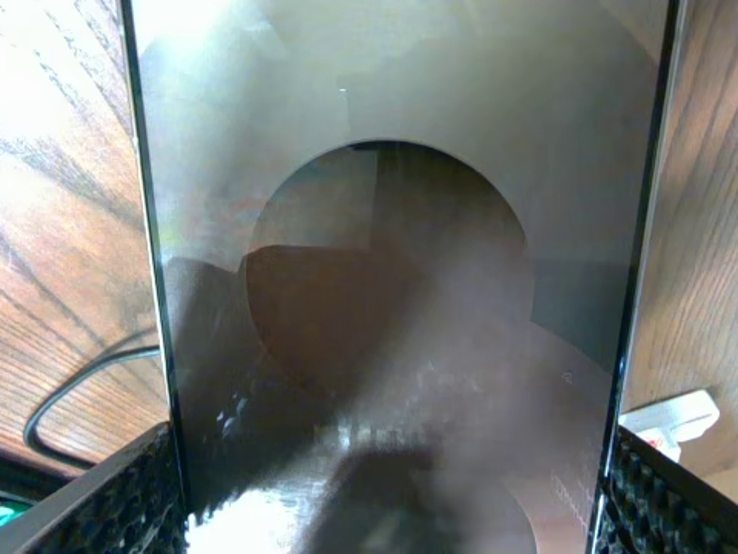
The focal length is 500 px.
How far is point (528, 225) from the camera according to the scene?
7.4cm

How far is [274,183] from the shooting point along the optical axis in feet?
0.253

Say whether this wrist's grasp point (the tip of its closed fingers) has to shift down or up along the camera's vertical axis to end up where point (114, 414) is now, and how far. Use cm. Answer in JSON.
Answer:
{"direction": "down", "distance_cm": 5.5}

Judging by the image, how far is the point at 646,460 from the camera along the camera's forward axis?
0.073 meters

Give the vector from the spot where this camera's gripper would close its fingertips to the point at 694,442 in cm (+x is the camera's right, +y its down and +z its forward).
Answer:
(43.1, 18.9, 54.1)

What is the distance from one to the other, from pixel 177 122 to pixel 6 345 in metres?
0.251

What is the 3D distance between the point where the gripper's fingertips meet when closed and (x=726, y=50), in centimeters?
21.4

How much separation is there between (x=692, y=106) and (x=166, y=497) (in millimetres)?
248

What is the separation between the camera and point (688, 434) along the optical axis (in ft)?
1.591

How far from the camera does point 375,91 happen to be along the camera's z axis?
2.82 inches

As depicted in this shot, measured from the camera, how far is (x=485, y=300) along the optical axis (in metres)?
0.078

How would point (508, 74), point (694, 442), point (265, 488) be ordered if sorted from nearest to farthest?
1. point (508, 74)
2. point (265, 488)
3. point (694, 442)

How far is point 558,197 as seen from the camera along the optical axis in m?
0.073

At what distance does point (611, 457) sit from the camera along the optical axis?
8.2 centimetres

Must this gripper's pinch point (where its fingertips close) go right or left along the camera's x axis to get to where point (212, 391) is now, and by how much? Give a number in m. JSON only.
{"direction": "left", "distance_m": 0.032}

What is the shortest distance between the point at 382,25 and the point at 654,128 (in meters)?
0.041

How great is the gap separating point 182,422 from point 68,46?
0.135 metres

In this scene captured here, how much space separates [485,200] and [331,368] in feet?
0.121

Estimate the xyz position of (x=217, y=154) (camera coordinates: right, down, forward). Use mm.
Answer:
(-23, -18, 77)

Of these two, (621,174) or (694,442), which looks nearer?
(621,174)

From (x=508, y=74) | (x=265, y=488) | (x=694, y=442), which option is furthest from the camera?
(x=694, y=442)

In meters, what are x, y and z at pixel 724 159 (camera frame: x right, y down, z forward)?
(0.183, -0.060, 0.242)

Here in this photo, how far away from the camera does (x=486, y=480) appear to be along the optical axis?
8.6 centimetres

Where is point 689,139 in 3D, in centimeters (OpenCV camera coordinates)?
(15.4, -6.6, 22.8)

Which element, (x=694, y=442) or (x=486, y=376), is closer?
(x=486, y=376)

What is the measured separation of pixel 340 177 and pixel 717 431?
2.441ft

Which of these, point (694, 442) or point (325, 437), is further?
point (694, 442)
